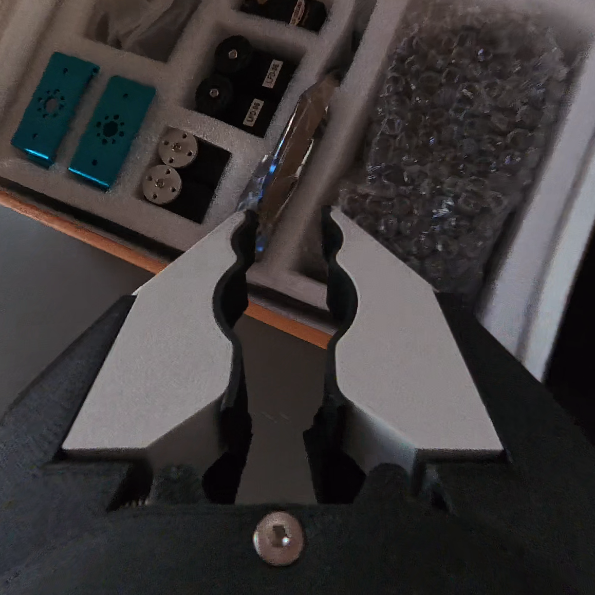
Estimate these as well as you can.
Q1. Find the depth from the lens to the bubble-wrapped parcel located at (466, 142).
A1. approximately 18.2 centimeters

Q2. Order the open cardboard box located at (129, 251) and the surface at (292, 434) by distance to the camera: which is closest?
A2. the open cardboard box located at (129, 251)

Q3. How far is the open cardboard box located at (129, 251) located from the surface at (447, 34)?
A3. approximately 18.1 centimeters

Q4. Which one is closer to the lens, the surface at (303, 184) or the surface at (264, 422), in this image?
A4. the surface at (303, 184)

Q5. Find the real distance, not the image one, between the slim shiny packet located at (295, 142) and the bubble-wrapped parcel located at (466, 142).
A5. approximately 7.8 centimeters

